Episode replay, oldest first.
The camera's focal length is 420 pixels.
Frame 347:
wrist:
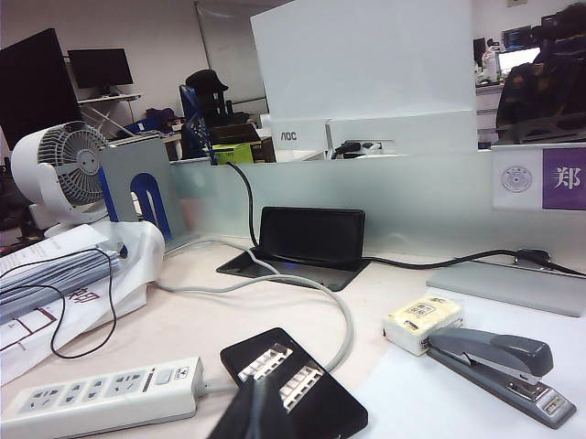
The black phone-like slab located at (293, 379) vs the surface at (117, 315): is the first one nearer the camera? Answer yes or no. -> yes
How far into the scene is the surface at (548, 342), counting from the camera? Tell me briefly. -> Maybe 431mm.
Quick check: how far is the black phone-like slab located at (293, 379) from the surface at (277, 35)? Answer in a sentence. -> It's about 775mm.
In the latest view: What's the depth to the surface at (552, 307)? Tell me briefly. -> Estimated at 479mm.
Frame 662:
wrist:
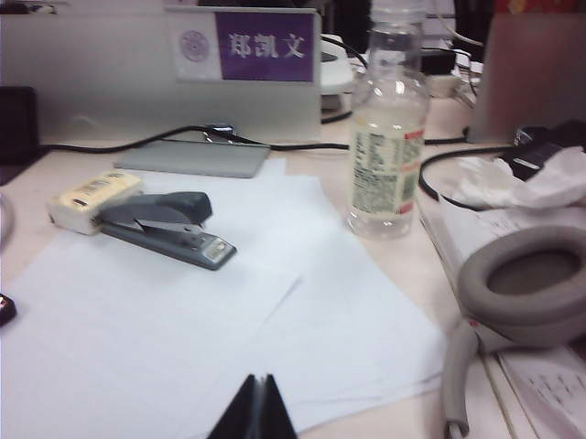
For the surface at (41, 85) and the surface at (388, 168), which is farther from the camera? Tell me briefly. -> Probably the surface at (41, 85).
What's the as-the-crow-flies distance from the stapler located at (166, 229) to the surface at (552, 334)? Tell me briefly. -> Approximately 308mm.
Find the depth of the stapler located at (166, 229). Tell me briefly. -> Estimated at 381mm.
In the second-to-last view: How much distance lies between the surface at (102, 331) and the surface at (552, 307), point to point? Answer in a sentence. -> I get 599mm.
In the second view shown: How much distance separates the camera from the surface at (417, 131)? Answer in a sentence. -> It's 340mm away.
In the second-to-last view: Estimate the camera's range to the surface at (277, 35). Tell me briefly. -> Estimated at 938mm.
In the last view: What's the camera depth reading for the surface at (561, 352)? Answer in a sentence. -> It's 271mm away.
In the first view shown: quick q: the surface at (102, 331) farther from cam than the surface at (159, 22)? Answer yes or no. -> no
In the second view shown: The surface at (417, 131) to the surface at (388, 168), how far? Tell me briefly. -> Roughly 38mm.
